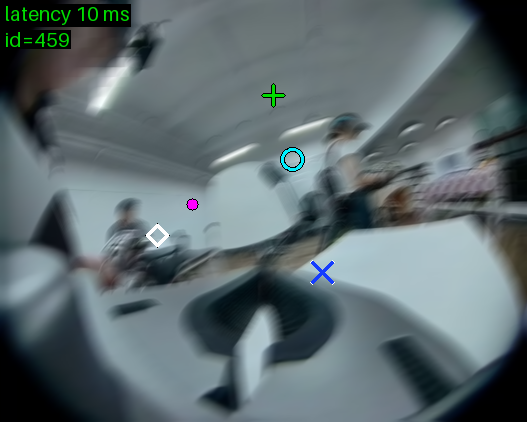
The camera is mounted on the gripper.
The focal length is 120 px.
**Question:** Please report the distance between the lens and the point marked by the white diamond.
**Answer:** 256 centimetres.

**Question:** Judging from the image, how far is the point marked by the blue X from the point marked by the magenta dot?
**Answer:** 451 centimetres.

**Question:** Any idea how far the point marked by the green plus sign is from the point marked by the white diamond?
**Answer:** 466 centimetres.

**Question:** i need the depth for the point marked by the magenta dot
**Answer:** 396 centimetres.

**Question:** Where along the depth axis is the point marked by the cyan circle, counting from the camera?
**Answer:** 422 centimetres.

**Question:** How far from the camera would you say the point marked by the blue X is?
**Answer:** 39 centimetres.

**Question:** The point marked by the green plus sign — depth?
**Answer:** 257 centimetres.

